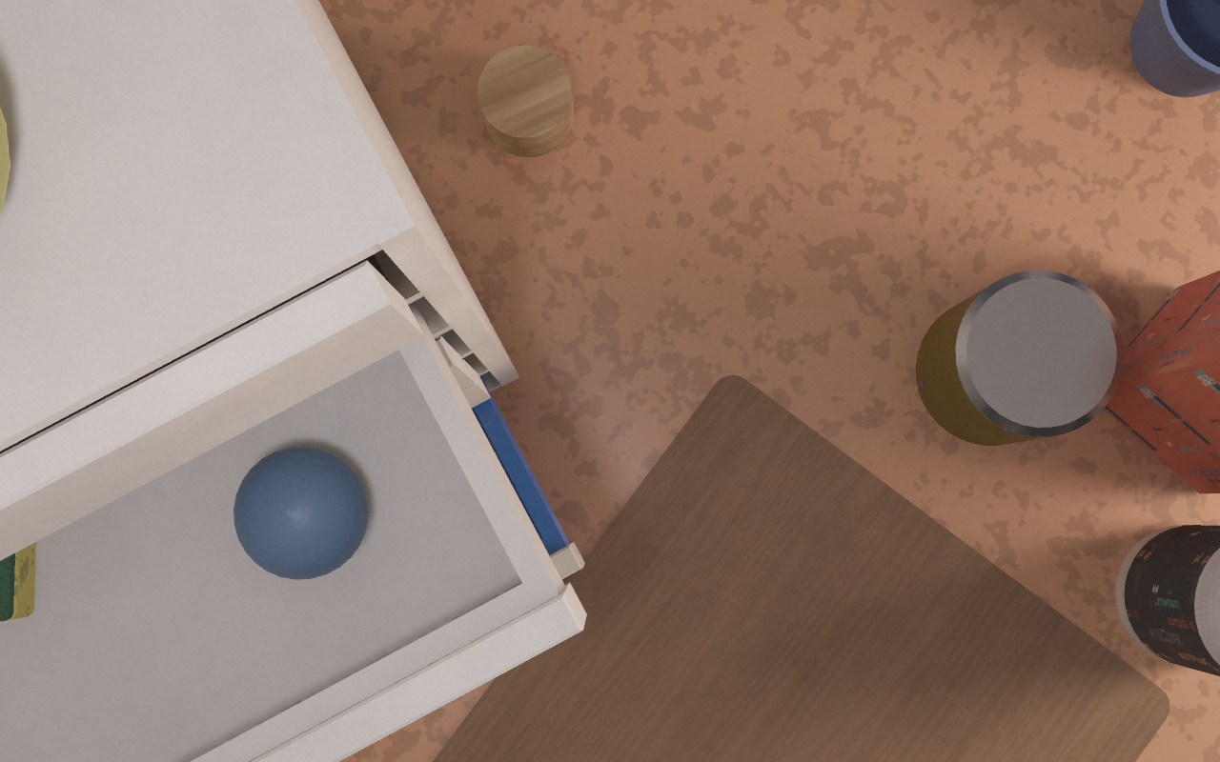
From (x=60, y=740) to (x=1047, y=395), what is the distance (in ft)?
1.42

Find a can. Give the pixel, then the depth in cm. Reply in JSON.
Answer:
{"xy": [1020, 360], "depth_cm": 76.9}

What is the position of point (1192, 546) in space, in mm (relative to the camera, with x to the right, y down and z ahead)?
(262, 74, 789)

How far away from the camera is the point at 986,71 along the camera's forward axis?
890 millimetres

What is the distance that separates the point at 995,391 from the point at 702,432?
0.16m

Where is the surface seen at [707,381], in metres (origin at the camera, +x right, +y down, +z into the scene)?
(0.049, 0.000, 0.878)

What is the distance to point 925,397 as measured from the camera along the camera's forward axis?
2.823ft

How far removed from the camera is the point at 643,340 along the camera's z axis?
88.0 cm

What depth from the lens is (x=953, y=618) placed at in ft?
2.85

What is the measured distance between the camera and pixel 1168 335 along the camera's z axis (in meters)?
0.81

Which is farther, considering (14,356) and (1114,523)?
(1114,523)

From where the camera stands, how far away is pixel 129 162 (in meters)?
0.41

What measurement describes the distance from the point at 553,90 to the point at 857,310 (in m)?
0.19

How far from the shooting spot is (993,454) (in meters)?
0.88

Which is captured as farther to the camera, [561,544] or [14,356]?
[561,544]

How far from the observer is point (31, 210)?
0.41 metres

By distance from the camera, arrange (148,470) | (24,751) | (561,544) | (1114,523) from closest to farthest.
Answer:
(148,470) → (24,751) → (561,544) → (1114,523)

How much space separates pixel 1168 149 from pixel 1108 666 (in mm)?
262
